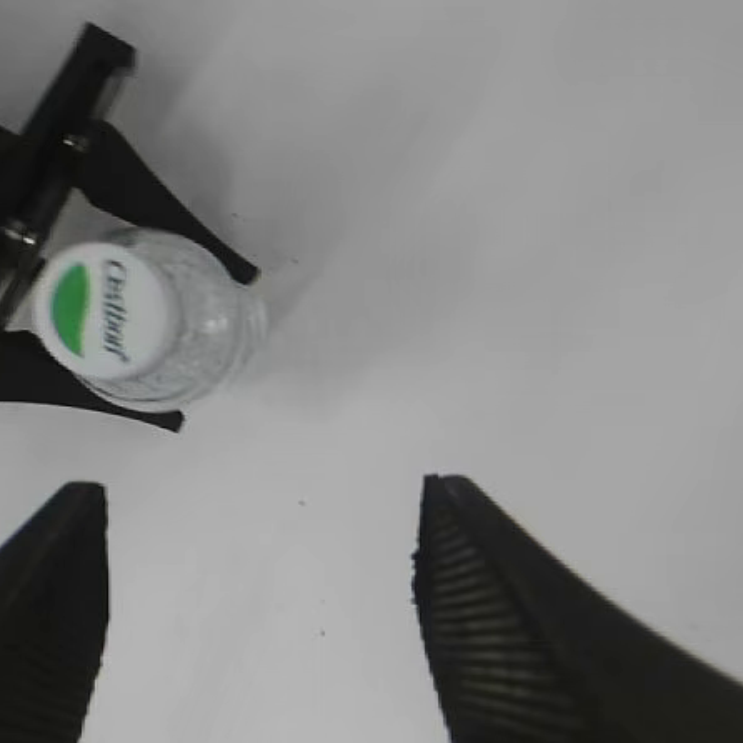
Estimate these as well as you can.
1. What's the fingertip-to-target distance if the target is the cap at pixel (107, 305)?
roughly 84 millimeters
